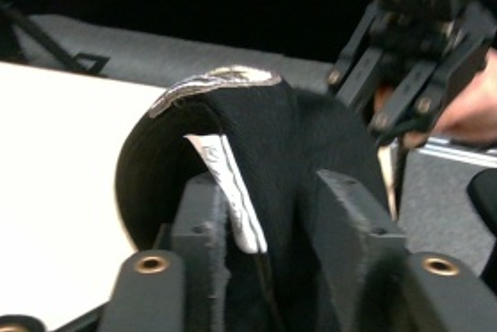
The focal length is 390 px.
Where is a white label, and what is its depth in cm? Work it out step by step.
Location: (212, 145)
Edges: (206, 136), (260, 253)
Size in the image = sqrt((260 - 206)^2 + (253 - 136)^2) = 129 px
True size ≈ 3.5 cm
Distance = focal length * true size / size in the image = 390 * 3.5 / 129 = 10.6 cm
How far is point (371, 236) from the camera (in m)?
0.07
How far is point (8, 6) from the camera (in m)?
1.33
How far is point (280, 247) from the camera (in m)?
0.10
